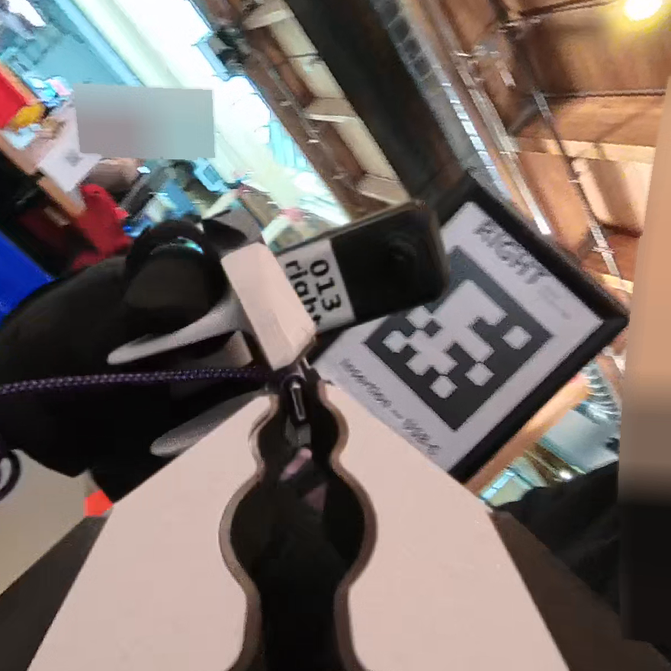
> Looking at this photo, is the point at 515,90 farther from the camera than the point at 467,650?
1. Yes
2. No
1. Yes
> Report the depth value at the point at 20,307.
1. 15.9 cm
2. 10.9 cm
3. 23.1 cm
3. 23.1 cm
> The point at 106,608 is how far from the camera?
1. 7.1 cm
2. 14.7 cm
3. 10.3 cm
1. 7.1 cm
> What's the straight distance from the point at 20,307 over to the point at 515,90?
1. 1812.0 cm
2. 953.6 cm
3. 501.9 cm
3. 501.9 cm
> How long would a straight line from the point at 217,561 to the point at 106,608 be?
1.6 cm
